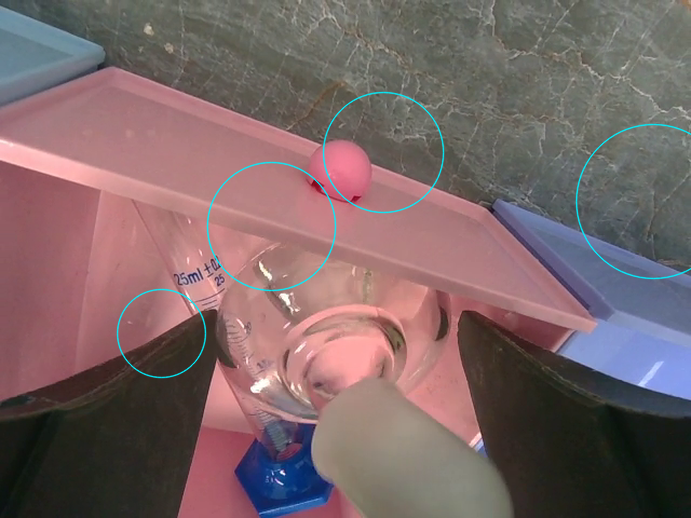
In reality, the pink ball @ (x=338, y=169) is two centimetres wide.
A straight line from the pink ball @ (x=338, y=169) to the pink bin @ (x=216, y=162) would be three centimetres long.
